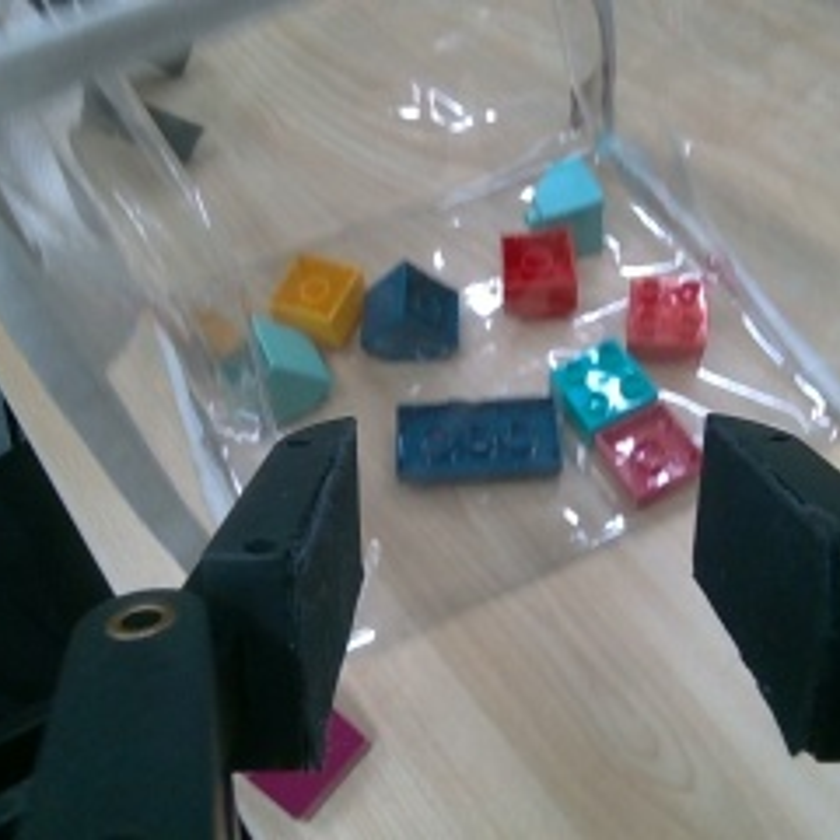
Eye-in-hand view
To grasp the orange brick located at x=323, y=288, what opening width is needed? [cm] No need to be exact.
4
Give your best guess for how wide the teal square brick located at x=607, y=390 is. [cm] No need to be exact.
3
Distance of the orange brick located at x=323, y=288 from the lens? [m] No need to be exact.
0.33
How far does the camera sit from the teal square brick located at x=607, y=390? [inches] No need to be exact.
12
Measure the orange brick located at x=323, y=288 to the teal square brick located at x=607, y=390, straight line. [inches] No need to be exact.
5
